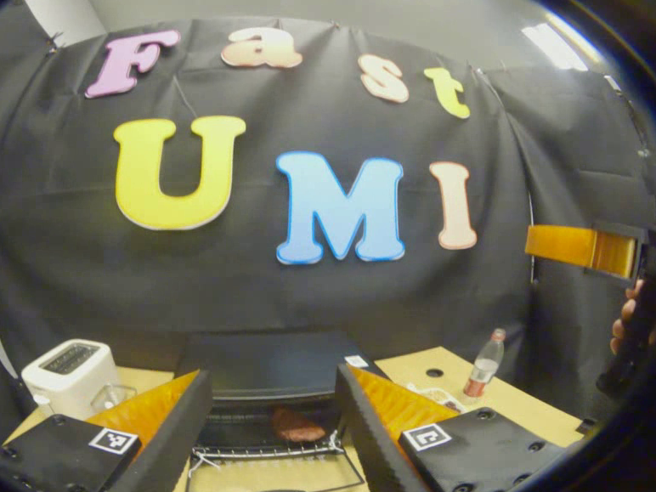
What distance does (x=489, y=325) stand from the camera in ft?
3.119

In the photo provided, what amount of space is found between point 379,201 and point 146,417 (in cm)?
75.4

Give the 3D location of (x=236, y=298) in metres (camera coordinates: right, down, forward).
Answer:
(-0.225, 0.151, 0.640)

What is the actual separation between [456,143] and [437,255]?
1.593ft

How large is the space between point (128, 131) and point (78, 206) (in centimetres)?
27.2

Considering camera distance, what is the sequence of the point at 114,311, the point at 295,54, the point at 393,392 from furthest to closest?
the point at 295,54, the point at 114,311, the point at 393,392

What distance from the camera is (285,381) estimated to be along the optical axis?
1.219 feet

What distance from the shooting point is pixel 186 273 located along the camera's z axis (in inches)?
23.40

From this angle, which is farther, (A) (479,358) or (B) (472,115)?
(B) (472,115)

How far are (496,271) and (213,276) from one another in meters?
1.008

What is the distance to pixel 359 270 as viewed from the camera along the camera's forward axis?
29.02 inches

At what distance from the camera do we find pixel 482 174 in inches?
36.01

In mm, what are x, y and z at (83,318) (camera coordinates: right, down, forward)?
(-658, 233, 496)

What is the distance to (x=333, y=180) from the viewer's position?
0.710m

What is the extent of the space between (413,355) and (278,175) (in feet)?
2.505

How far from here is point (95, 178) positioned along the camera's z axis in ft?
1.616

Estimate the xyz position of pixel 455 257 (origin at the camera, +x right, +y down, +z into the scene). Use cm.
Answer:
(43.3, 3.9, 84.8)

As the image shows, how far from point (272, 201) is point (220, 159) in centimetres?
18.1

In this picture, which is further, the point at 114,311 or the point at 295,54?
the point at 295,54

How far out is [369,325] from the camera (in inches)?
30.20

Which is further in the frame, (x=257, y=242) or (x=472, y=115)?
(x=472, y=115)

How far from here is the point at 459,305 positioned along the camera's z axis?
2.873 feet

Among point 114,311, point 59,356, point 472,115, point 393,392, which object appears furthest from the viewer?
point 472,115
